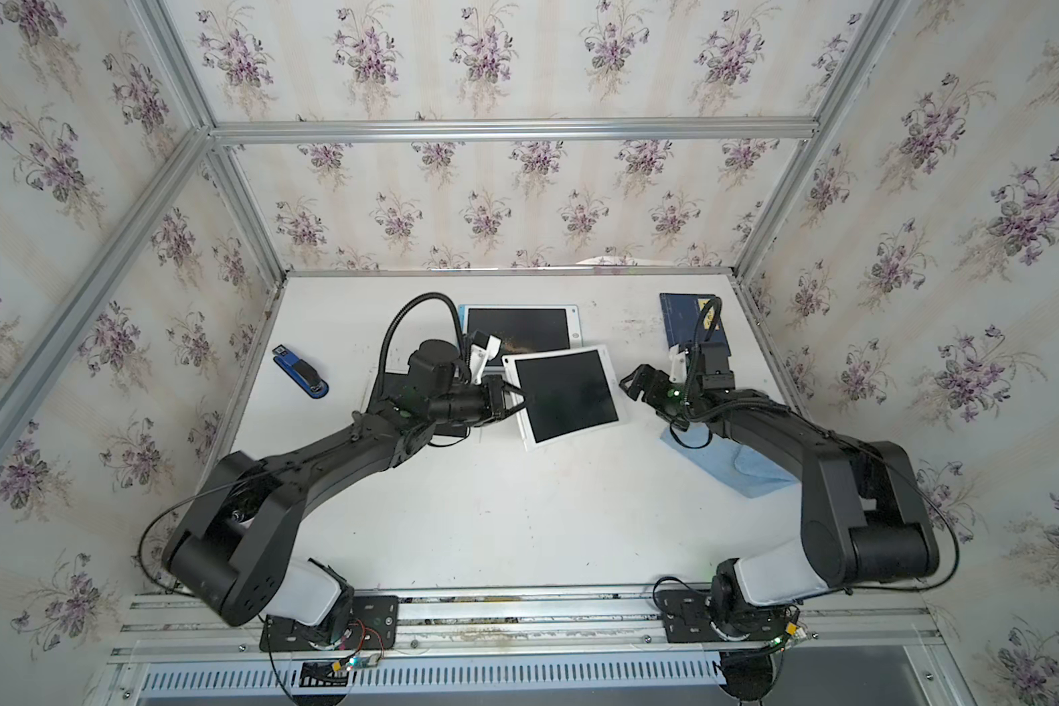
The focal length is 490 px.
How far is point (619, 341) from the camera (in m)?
1.108
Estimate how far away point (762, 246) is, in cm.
120.4
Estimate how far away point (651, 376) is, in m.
0.861
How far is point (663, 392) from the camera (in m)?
0.845
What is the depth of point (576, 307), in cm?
116.0
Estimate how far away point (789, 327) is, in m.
1.113
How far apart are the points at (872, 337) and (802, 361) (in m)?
0.196
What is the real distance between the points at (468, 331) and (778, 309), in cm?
73.9
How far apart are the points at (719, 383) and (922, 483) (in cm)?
38.0
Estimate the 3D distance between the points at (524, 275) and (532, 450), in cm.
57.7
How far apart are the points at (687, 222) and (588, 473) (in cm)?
66.5
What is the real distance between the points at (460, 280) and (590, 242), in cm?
34.3
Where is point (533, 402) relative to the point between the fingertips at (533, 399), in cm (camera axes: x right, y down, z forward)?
-0.1, 0.3, -0.8
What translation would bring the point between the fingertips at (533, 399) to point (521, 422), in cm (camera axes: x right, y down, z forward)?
-2.2, 3.3, -1.8
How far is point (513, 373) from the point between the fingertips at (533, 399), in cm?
5.4
